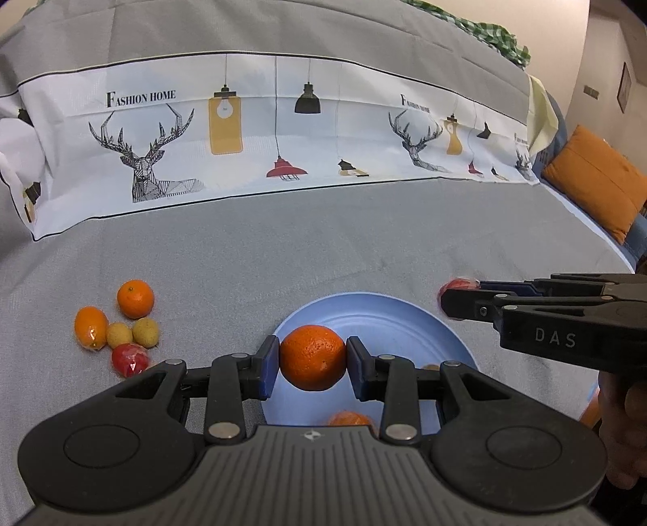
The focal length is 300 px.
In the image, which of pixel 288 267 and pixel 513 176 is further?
pixel 513 176

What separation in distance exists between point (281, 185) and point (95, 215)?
312 millimetres

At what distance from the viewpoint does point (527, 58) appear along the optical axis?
0.756 metres

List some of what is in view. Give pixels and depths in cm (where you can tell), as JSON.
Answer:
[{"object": "orange cushion", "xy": [598, 182]}, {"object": "white printed band", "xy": [263, 129]}, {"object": "blue plate", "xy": [387, 319], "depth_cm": 29.7}, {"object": "kumquat-like fruit", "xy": [90, 327], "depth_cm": 20.5}, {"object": "grey bedspread", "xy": [282, 251], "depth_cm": 37.1}]

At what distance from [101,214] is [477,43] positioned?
41.80 inches

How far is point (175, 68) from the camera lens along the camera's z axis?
0.397 meters

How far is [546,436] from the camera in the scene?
1.78 inches

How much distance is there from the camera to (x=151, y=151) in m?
0.436

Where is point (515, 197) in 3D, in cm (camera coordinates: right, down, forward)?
(58.5, -21.4, 71.8)

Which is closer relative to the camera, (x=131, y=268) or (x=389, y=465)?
(x=389, y=465)

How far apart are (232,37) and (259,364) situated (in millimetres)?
565

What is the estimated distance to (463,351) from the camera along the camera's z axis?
0.262 m

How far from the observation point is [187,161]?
46.8 cm

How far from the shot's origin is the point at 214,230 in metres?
0.381

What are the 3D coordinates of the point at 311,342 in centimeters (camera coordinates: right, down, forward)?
(-0.2, 3.5, 14.5)

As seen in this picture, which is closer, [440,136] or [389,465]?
[389,465]

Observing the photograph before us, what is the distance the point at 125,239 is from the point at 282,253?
0.208m

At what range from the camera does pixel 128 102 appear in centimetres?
38.1
